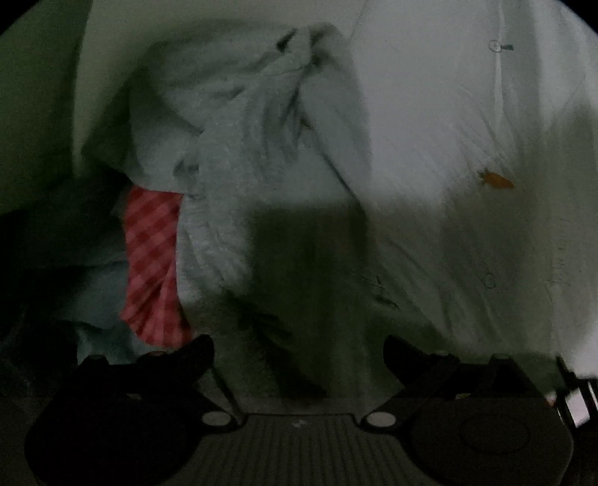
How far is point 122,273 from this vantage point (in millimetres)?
189

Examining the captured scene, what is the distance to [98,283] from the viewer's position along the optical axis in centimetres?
18.8

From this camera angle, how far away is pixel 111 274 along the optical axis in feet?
0.621

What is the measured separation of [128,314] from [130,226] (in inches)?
2.60

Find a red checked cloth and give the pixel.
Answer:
(151, 262)

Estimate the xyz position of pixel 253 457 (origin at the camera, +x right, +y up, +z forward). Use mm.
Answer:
(-9, -39, 45)

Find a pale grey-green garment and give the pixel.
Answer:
(254, 157)

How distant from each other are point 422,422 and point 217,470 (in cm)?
4.7

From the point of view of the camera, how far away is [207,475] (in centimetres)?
3.9

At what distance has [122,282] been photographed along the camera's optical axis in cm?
18.7

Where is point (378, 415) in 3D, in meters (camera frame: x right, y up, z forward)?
(0.019, -0.037, 0.059)

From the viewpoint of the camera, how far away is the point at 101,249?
19.1 cm

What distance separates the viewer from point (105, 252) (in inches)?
7.53

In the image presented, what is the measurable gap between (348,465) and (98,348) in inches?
9.26

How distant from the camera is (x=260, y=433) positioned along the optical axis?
5.3 centimetres
